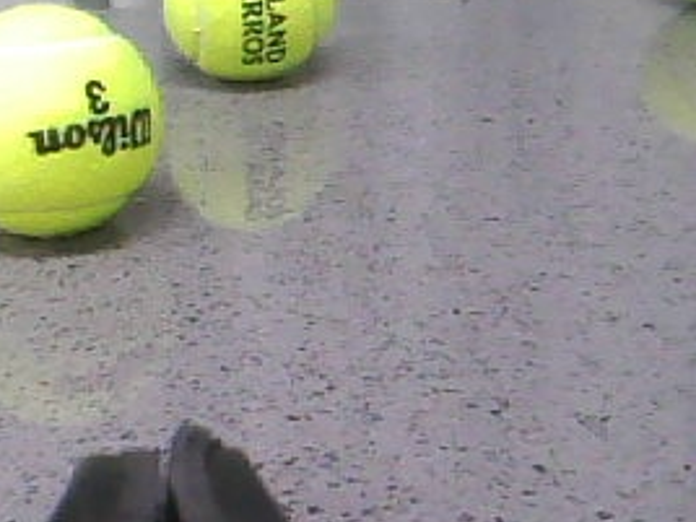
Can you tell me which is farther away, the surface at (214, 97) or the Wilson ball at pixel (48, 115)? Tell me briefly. Farther: the surface at (214, 97)
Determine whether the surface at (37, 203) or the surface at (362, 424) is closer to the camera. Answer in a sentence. Pretty sure it's the surface at (362, 424).
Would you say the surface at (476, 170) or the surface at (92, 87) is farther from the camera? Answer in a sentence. The surface at (476, 170) is further.
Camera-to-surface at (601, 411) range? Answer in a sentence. The depth is 295 mm.
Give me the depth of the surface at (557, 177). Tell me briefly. Approximately 421 mm.
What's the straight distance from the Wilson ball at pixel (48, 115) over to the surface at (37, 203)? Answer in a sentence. My estimate is 27 mm.
